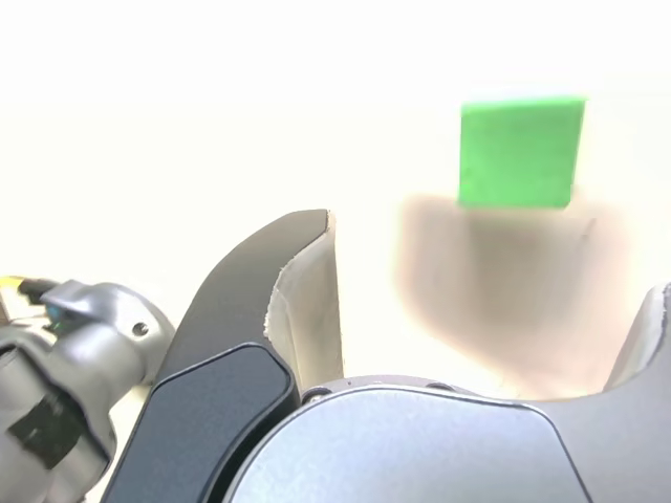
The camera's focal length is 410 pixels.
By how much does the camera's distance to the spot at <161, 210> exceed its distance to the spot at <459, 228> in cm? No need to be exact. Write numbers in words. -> six centimetres
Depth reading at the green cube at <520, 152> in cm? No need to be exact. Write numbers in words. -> fifteen centimetres
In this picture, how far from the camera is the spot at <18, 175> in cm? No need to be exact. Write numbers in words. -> thirty-one centimetres
